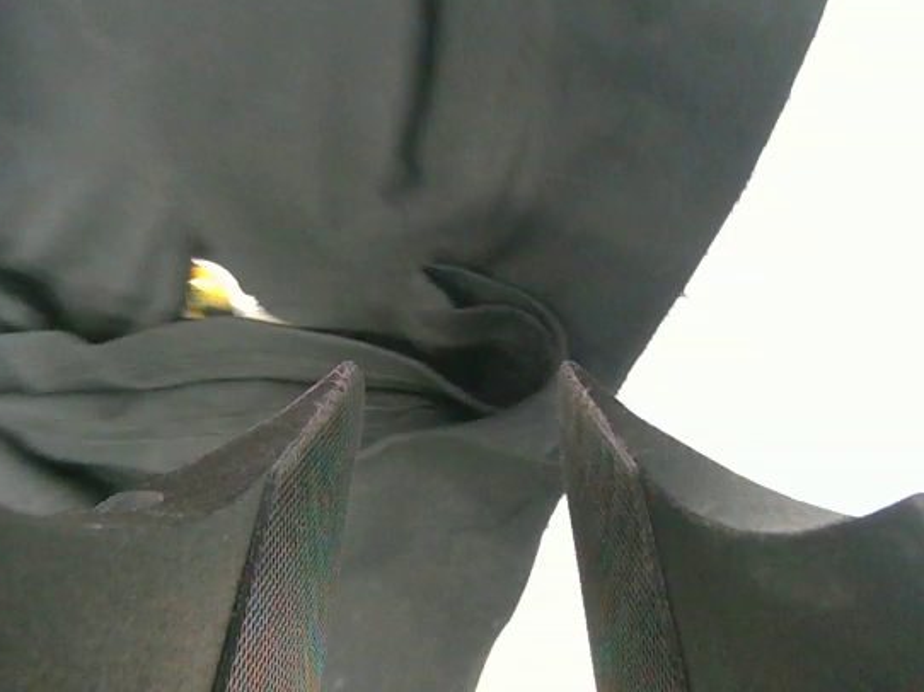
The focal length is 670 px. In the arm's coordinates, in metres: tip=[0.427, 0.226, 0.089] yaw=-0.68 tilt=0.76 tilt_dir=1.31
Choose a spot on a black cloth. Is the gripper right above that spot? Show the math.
Black cloth: pixel (481, 334)
Going straight down, the gripper lands at: (535, 316)
Error right in the picture ~ -0.019 m
Error up in the picture ~ -0.007 m
Picture right, in the arm's axes = (cos(yaw), sin(yaw)) = (cos(-0.68), sin(-0.68)) = (0.778, -0.629)
Picture up, in the arm's axes = (-sin(yaw), cos(yaw)) = (0.629, 0.778)
Move = error right * picture right + error up * picture up = -0.019 * (0.778, -0.629) + (-0.007) * (0.629, 0.778) = (-0.019, 0.007) m
New position = tip + move = (0.427, 0.226) + (-0.019, 0.007) = (0.408, 0.233) m
Distance to move = sqrt((-0.019)**2 + 0.007**2) = 0.02025 m
Lined up (within 0.02 m)? 0.02025 >= 0.02, so no
